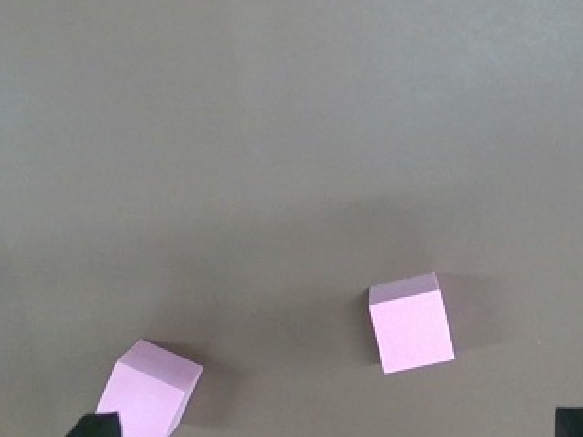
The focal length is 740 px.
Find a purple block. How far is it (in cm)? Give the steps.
Pixel: (150, 384)
Opposite edges: (111, 379), (181, 410)
Size in the image = sqrt((181 - 111)^2 + (410 - 379)^2) = 77 px
Physical size: about 6.5 cm
Depth = focal length * physical size / size in the image = 740 * 6.5 / 77 = 62.5 cm
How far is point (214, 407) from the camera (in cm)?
67.2
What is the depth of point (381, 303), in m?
0.603
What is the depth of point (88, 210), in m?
0.661
